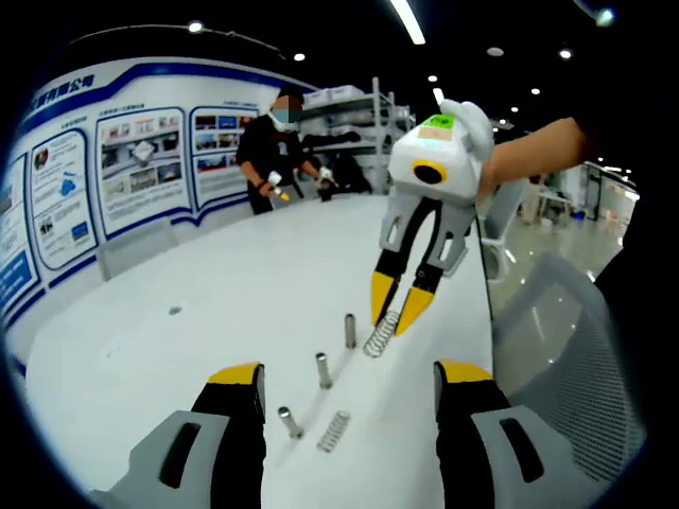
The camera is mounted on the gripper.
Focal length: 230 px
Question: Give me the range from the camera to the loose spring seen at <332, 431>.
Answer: about 19.2 centimetres

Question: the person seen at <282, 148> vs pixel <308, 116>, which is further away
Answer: pixel <308, 116>

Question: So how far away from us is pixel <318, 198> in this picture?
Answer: about 168.4 centimetres

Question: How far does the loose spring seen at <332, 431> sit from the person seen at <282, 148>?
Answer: about 155.2 centimetres

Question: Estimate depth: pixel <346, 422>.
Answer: about 20.4 centimetres

